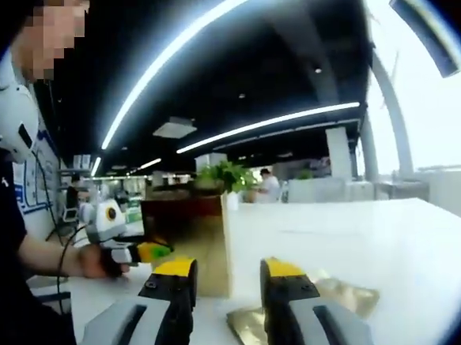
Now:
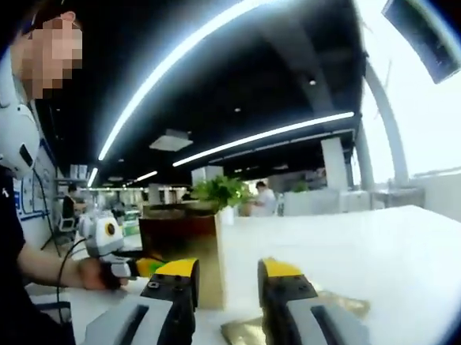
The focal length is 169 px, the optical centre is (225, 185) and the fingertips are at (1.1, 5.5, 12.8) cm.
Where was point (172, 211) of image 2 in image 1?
[177, 192]
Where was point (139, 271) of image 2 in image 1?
[141, 256]
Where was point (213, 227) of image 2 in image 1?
[219, 208]
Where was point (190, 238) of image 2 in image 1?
[195, 219]
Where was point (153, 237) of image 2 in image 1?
[156, 220]
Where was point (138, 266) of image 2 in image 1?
[140, 251]
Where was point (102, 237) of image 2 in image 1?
[103, 222]
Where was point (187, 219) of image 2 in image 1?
[193, 200]
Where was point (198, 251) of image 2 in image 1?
[203, 235]
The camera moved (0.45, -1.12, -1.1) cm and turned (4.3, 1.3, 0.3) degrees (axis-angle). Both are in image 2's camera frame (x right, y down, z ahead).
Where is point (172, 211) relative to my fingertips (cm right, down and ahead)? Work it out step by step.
Match in image 1: (177, 192)
Lens distortion: small
Corrected for the turn = (177, 192) rotated by (-4.3, -1.3, -0.3) degrees = (173, 205)
Disparity in y = 205 - 211 = -6 px, too small to triangulate
Depth ~ 23.2 cm
Right of the camera ~ -7.6 cm
Down from the camera ~ 3.8 cm
Offset = (right, down, depth) - fingertips = (-7.6, 3.8, 23.2) - (1.1, 5.5, 12.8) = (-8.7, -1.7, 10.4) cm
Between the fingers? no
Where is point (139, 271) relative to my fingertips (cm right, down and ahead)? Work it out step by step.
Match in image 1: (141, 256)
Lens distortion: too large to triangulate
Depth ~ 20.7 cm
Right of the camera ~ -13.2 cm
Down from the camera ~ 13.1 cm
Offset = (right, down, depth) - fingertips = (-13.2, 13.1, 20.7) - (1.1, 5.5, 12.8) = (-14.3, 7.6, 7.9) cm
Between the fingers? no
